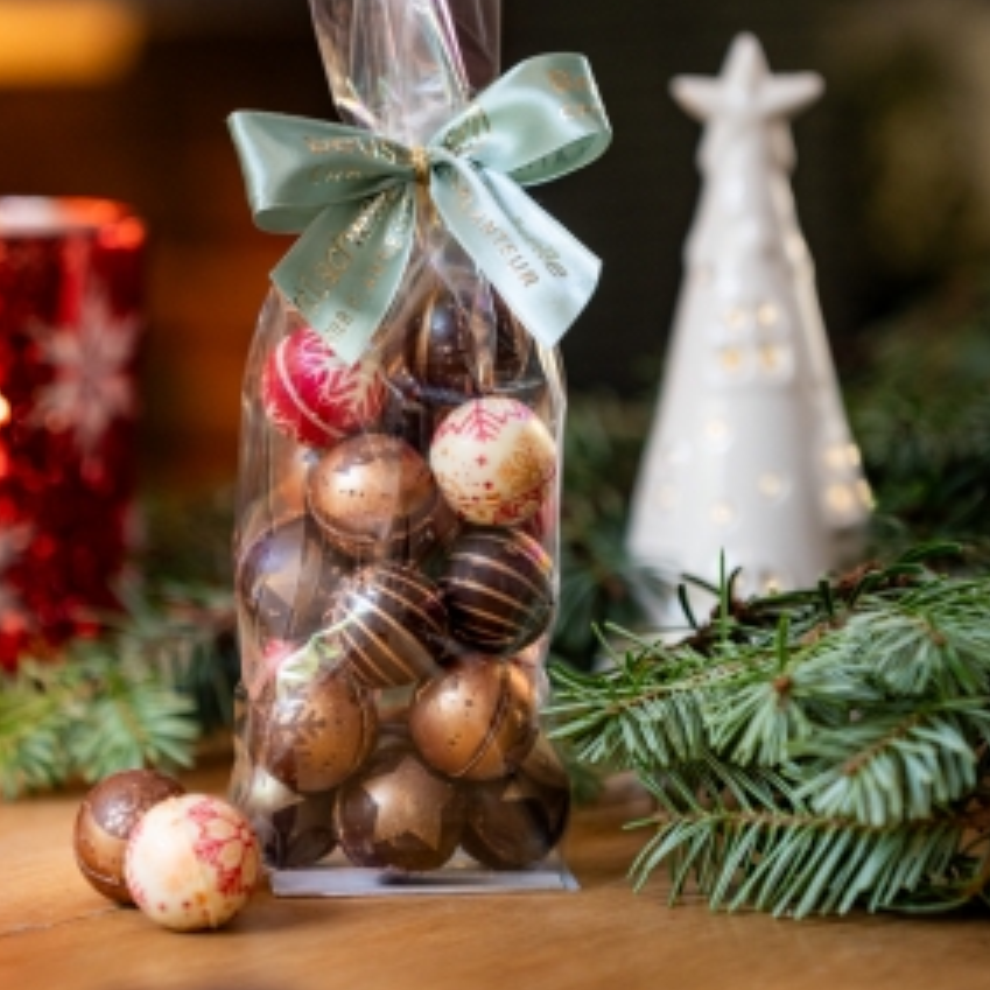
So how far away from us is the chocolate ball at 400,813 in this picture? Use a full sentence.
The picture puts the chocolate ball at 400,813 at a depth of 669 mm.
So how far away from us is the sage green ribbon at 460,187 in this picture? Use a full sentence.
The picture puts the sage green ribbon at 460,187 at a depth of 690 mm.
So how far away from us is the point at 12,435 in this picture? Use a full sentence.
The picture puts the point at 12,435 at a depth of 803 mm.
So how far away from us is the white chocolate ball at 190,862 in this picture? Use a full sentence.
The picture puts the white chocolate ball at 190,862 at a depth of 649 mm.
